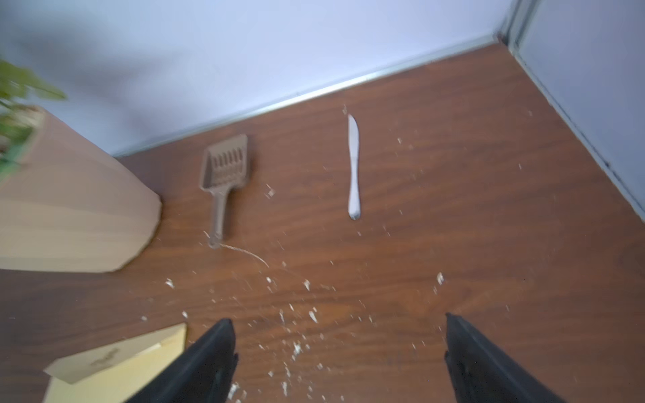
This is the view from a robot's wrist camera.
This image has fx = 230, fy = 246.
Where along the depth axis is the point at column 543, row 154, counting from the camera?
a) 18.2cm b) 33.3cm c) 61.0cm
b
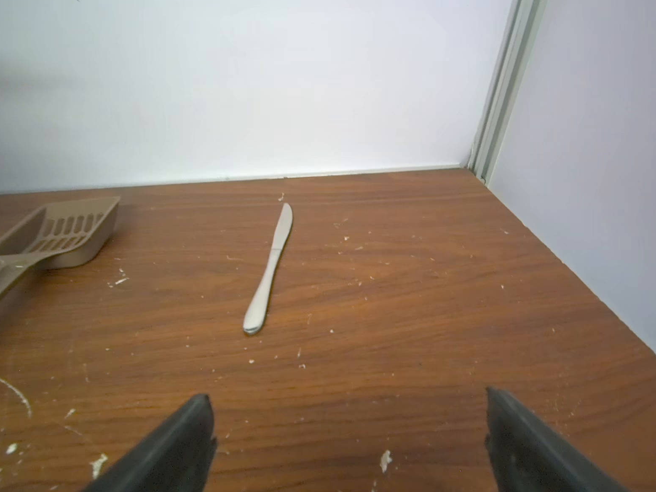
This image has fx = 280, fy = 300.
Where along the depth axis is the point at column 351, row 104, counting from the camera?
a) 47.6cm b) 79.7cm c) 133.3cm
a
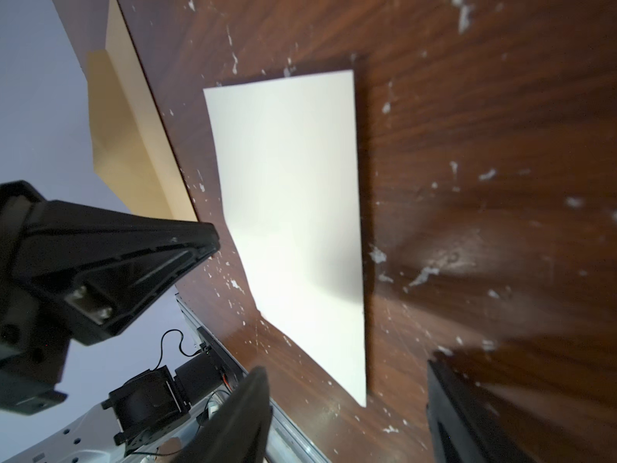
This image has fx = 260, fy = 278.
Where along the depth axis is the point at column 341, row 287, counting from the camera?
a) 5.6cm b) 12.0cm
b
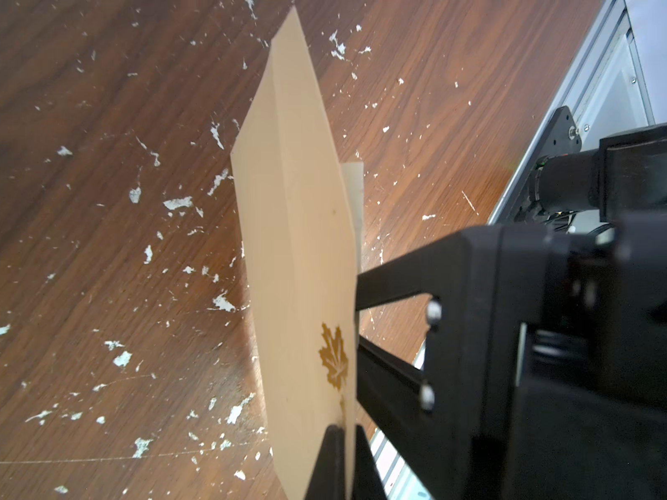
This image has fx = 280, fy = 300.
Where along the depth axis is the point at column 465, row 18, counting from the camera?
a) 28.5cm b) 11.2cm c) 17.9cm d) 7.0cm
a
